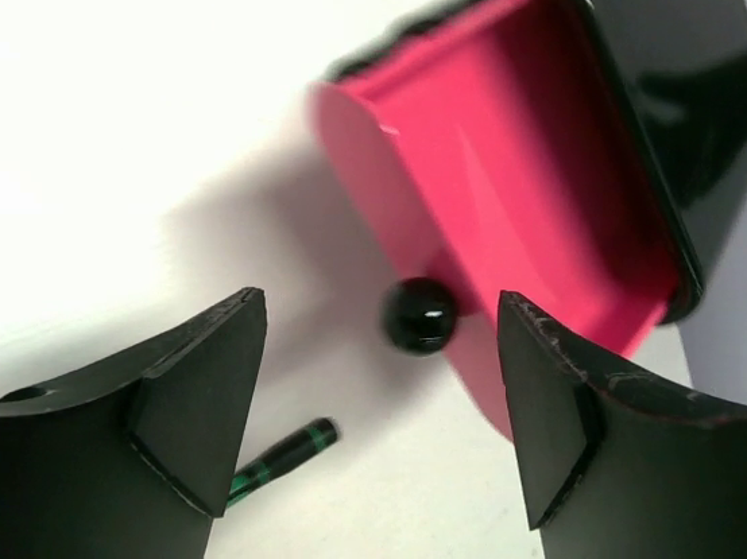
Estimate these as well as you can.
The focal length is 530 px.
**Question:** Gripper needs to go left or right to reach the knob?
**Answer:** right

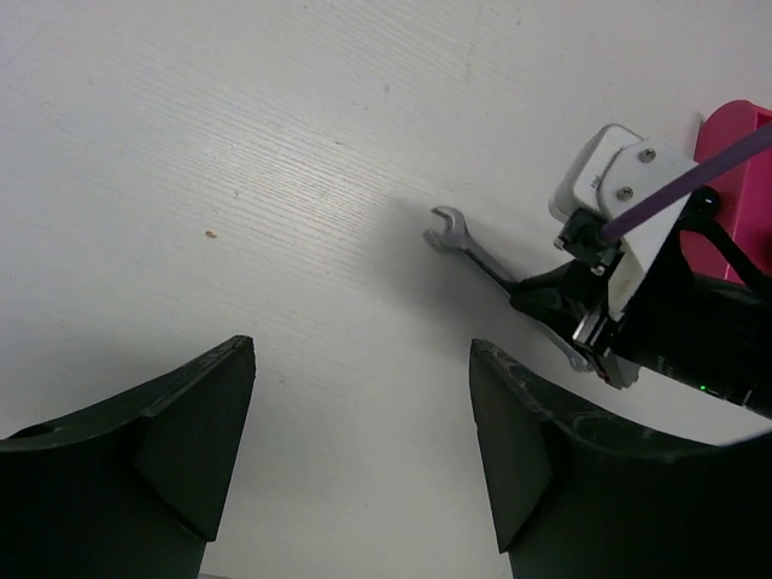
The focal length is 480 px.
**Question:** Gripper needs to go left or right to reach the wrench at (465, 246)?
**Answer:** right

